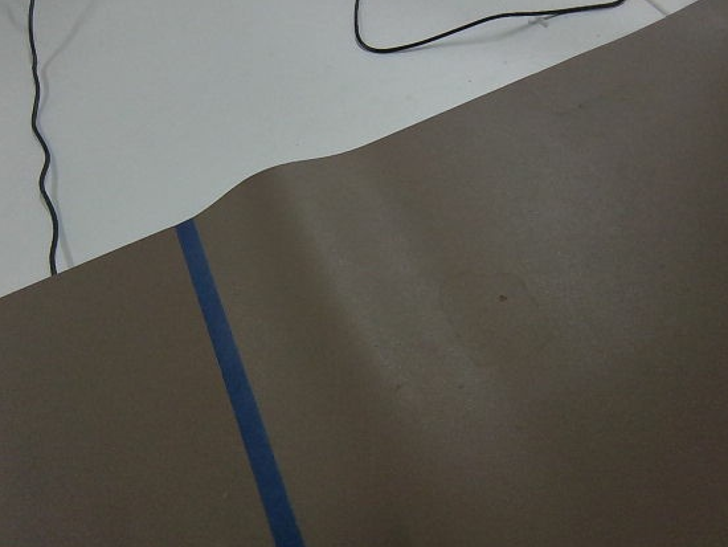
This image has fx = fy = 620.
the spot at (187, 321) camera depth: 0.290 metres
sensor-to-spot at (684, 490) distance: 0.219 metres
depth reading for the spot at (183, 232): 0.319 metres
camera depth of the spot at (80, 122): 0.541 metres
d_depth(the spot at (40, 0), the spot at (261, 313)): 0.370 metres
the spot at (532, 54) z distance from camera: 0.503 metres
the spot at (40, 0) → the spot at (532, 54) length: 0.518 metres
